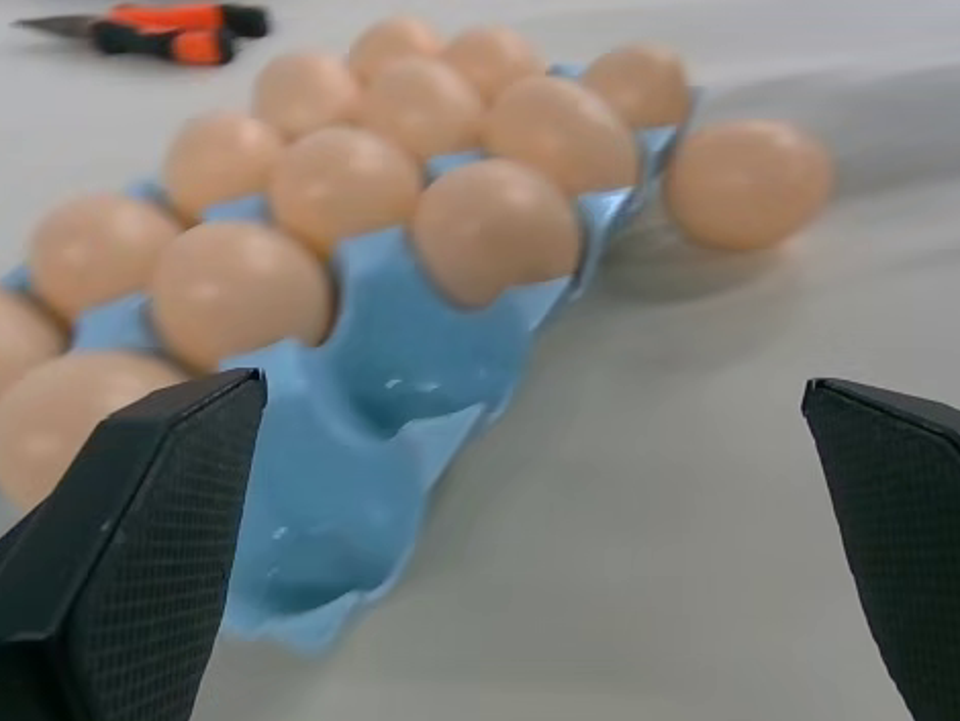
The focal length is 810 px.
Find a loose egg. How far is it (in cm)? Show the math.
Position in the image: (746, 182)
Edge pixels: (664, 184), (832, 184)
Span in the image = 832 − 664 = 168 px
Real span ≈ 4.9 cm
Distance from the camera = focal length × real span ÷ span in the image = 810 × 4.9 ÷ 168 = 23.6 cm
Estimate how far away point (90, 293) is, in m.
0.216
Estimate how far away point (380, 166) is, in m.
0.218
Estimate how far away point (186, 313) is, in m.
0.190
